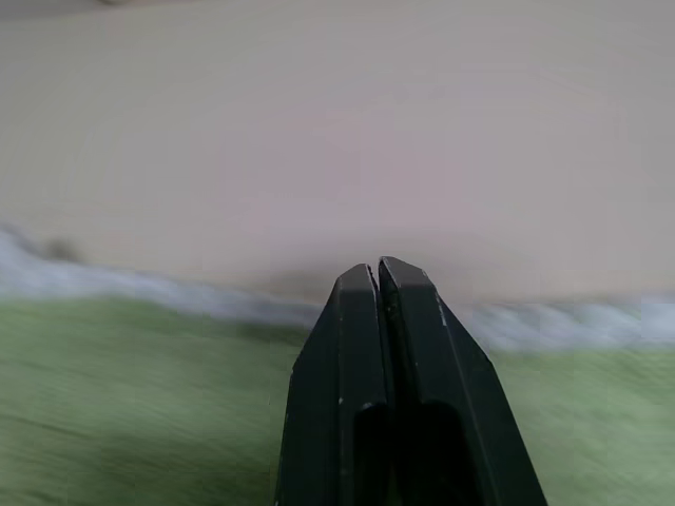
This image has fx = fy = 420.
The distance between the lens and the surface at (x=223, y=425) is 3.5 in.
The camera's distance to the surface at (x=39, y=380) comes out to 3.9 in.
The image puts the surface at (x=349, y=305) at a depth of 2.9 in.
Seen from the camera, the surface at (x=649, y=343) lies at a depth of 3.6 in.
The surface at (x=40, y=435) sits 3.6 in from the camera.
Seen from the camera, the surface at (x=574, y=381) lies at a depth of 3.4 in.
In camera coordinates, the surface at (x=228, y=428) has a depth of 3.5 in.
Going straight from the surface at (x=228, y=428) to the surface at (x=40, y=435) covers 1.7 in.
